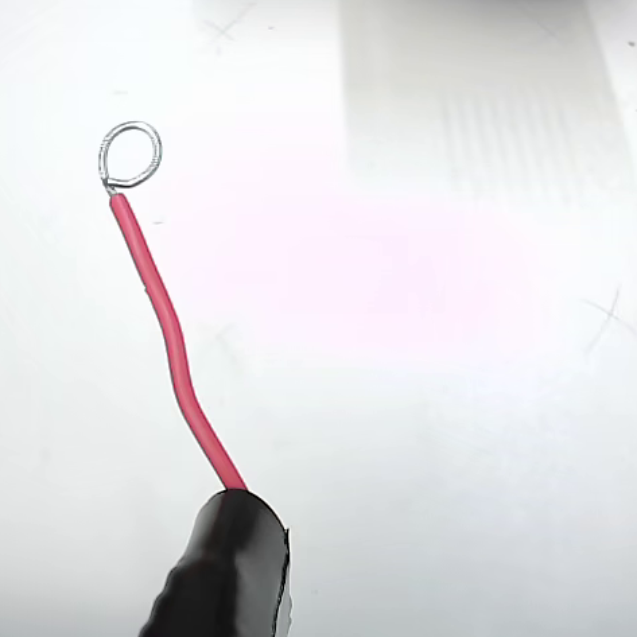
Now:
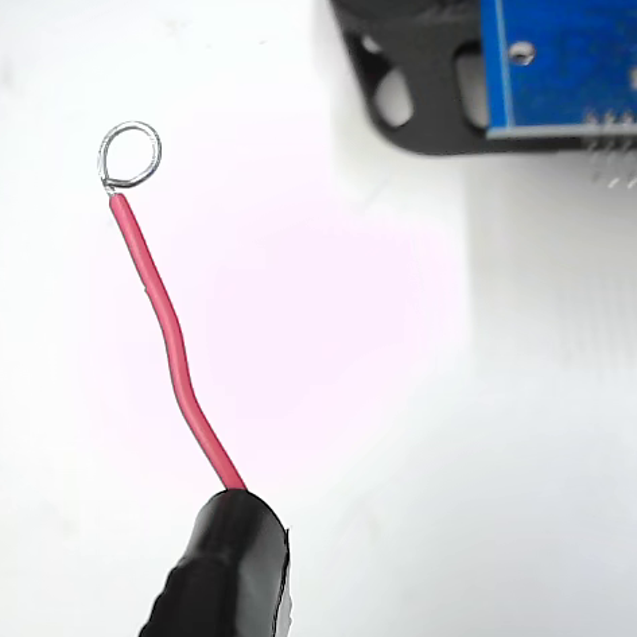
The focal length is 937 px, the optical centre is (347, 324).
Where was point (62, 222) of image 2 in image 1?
out of view
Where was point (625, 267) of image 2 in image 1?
[526, 82]
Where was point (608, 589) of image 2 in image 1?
[534, 413]
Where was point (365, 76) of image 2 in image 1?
out of view
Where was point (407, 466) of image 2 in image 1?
[292, 276]
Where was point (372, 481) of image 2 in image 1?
[251, 293]
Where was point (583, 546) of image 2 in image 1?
[501, 364]
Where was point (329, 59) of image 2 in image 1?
out of view
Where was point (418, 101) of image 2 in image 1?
out of view
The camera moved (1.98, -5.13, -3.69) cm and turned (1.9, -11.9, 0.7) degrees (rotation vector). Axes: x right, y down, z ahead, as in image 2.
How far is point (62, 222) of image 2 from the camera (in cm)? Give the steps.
Match in image 1: out of view, so can't triangulate
Estimated depth ≈ 38.4 cm
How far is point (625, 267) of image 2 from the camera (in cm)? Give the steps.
Match in image 1: (526, 82)
Lens distortion: too large to triangulate
Estimated depth ≈ 31.3 cm
